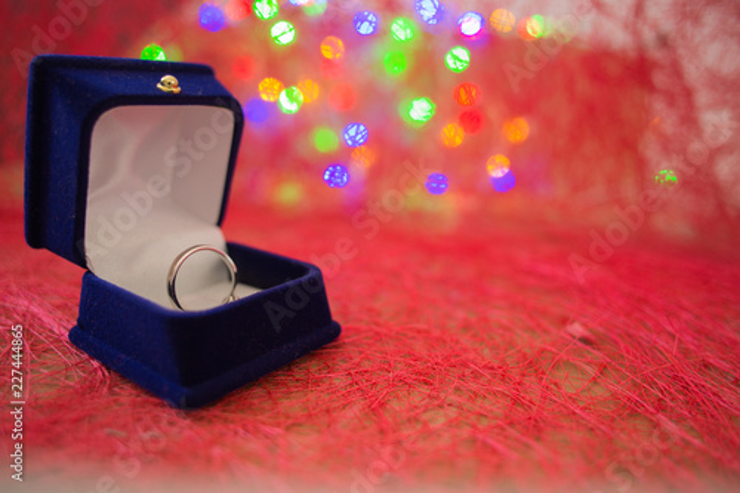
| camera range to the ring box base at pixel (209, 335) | 17.7 cm |
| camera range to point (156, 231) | 22.1 cm |
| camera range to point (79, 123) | 17.9 cm |
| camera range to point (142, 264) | 21.4 cm |
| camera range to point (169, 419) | 17.7 cm |
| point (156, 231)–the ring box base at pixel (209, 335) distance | 5.8 cm |
